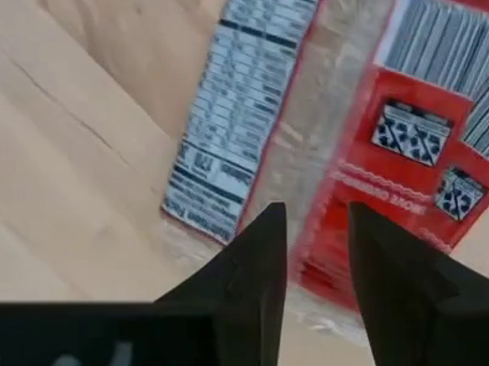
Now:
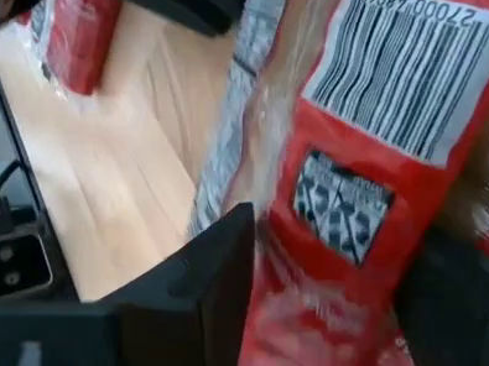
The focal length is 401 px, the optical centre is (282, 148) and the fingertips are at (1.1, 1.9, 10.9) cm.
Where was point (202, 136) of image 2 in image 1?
[118, 22]
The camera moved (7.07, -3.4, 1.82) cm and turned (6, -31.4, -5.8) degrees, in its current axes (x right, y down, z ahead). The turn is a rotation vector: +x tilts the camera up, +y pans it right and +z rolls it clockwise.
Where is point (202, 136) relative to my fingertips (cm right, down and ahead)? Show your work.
Same point in image 1: (118, 22)
Lens distortion: small
Without the rotation = (118, 22) rotated by (-6, 31.4, 5.8) degrees = (358, 69)
Disparity in x = 358 - 202 = 156 px
Pixels from centre = 358 - 282 = 76 px
Depth = (focal length * move right - pixels from centre * move ahead) / disparity = (401 * 7.07 - 76 * 1.82) / 156 = (2835.07 - 138.32) / 156 = 2696.75 / 156 = 17.3 cm
Right of the camera = (x - centre x) * depth / focal length = (202 - 282) * 17.3 / 401 = -3.5 cm
Down from the camera = (y - centre y) * depth / focal length = (136 - 148) * 17.3 / 401 = -0.5 cm
From the fingertips = (right, down, depth) - fingertips = (-3.5, -0.5, 17.3) - (1.1, 1.9, 10.9) = (-4.6, -2.4, 6.4) cm
Is that point where the fingertips would close? no
